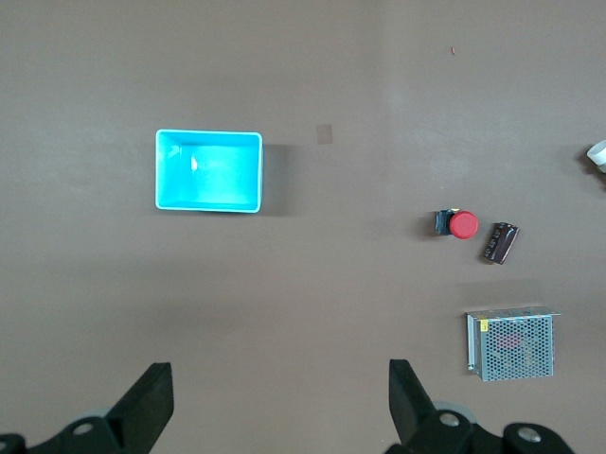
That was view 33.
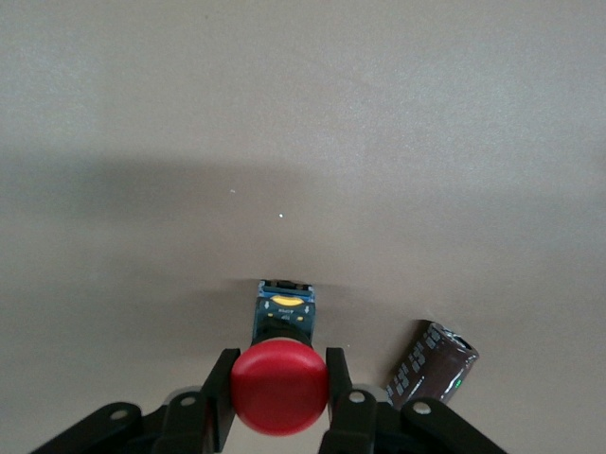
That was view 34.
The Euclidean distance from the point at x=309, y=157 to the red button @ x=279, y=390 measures 0.11 m.
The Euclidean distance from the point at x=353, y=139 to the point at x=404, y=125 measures 0.03 m.
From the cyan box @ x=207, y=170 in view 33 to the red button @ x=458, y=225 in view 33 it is 0.38 m.
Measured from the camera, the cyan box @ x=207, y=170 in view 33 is 0.57 m away.
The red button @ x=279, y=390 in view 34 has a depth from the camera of 0.13 m.
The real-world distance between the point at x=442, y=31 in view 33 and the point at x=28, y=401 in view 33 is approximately 0.89 m.
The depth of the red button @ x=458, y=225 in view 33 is 0.50 m.
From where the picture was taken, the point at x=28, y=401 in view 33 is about 0.61 m away.
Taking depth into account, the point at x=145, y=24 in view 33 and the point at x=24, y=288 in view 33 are 0.46 m apart.
